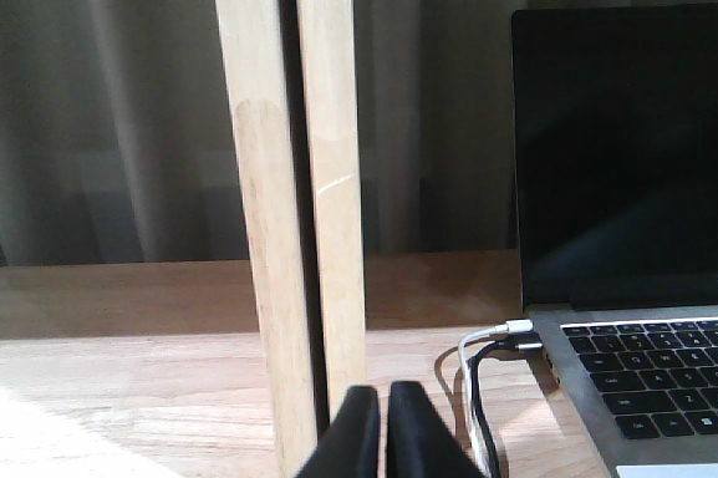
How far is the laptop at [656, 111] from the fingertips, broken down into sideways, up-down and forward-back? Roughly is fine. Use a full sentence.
The fingertips will meet the laptop at [656, 111] after a gripper-frame move of 8 in right, 1 in up and 14 in forward.
